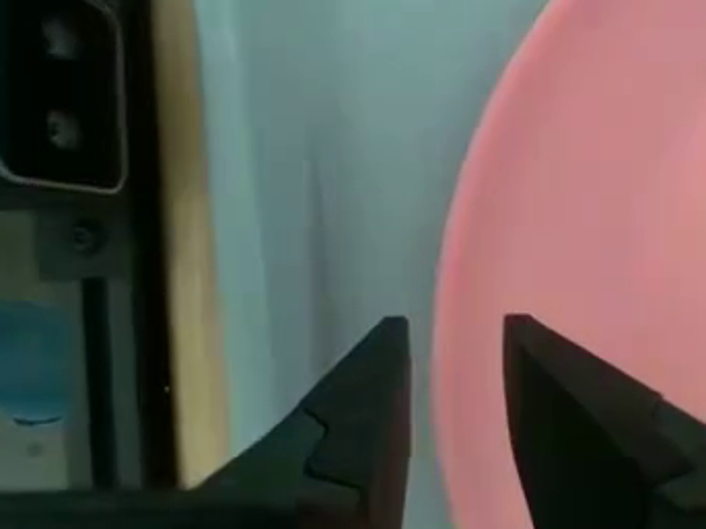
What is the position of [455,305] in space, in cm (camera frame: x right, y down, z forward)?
(2.1, 0.8, 13.1)

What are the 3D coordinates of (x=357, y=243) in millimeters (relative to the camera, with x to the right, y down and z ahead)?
(1, -5, 151)

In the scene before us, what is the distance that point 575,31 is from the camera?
0.127 meters

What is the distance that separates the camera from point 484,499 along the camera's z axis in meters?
0.132

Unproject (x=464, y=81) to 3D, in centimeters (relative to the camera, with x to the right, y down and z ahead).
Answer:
(2.6, -4.2, 14.9)

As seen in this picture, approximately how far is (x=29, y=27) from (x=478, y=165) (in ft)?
0.277

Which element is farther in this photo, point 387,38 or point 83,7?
point 387,38

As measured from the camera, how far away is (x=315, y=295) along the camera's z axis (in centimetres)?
14.4

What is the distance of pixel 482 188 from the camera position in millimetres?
129

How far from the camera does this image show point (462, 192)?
0.424 feet

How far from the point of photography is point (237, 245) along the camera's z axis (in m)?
0.136

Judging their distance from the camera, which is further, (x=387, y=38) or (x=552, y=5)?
(x=387, y=38)

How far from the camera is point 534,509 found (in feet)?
0.298

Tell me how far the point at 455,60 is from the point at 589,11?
0.107 feet

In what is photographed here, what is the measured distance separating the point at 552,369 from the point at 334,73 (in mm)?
91

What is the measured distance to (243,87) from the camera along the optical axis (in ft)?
0.441

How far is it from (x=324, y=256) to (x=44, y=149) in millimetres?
58

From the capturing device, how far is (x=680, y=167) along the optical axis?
140 millimetres

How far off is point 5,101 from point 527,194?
96 mm
